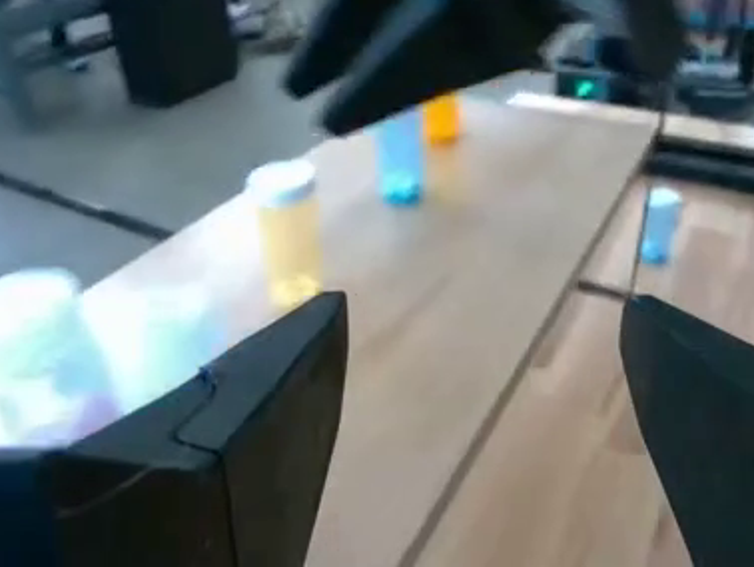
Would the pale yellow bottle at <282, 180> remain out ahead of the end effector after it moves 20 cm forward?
No.

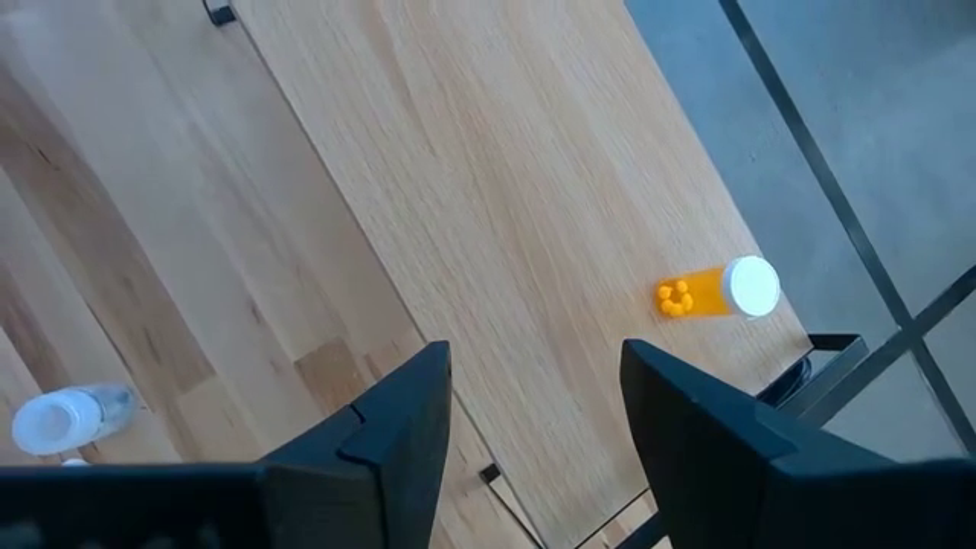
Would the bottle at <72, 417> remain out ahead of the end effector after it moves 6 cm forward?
Yes.

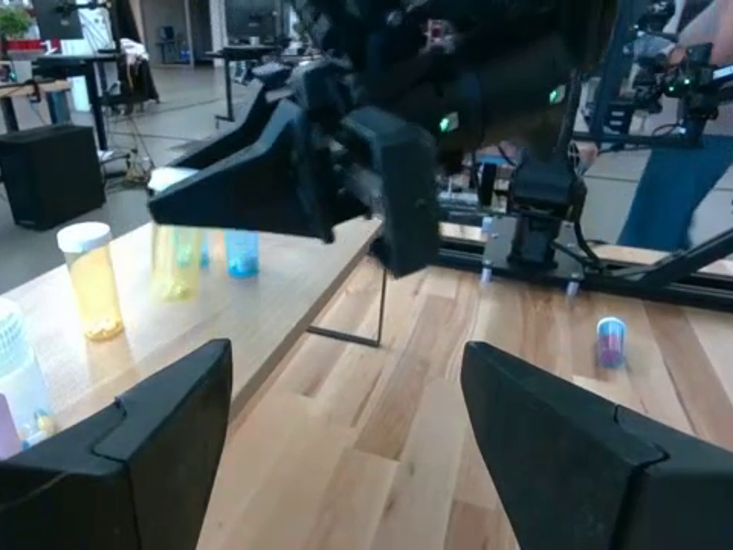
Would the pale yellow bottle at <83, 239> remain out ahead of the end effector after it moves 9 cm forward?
Yes.

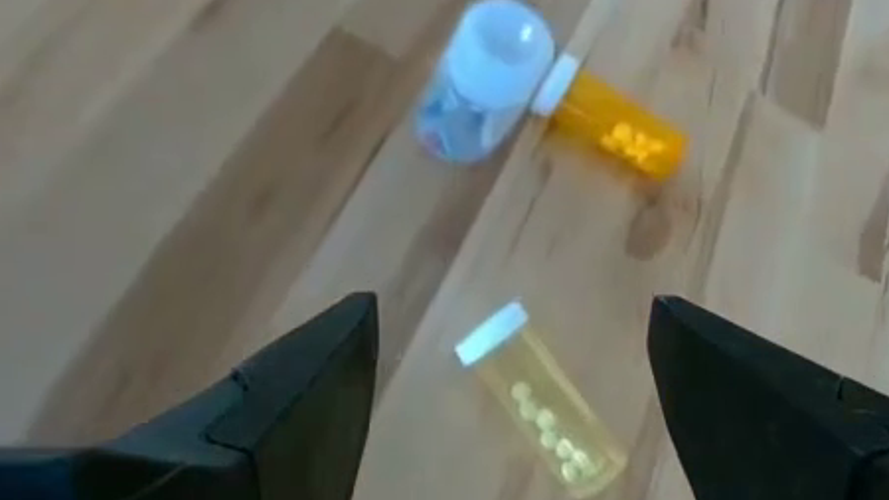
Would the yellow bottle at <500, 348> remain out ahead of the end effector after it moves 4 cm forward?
Yes.

